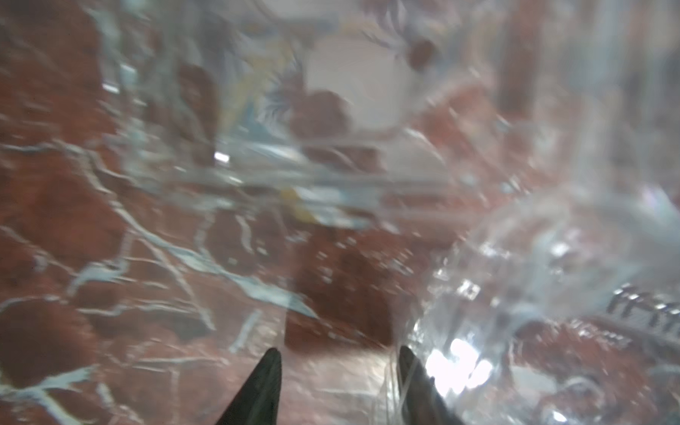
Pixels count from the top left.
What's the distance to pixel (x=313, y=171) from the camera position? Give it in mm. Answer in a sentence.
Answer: Pixel (x=313, y=171) sits about 98 mm away.
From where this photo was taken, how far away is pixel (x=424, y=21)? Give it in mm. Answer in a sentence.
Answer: It's about 91 mm away.
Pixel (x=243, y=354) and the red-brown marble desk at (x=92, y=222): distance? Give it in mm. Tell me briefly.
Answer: Estimated: 79 mm.
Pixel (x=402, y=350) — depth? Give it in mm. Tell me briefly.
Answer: Depth: 93 mm.
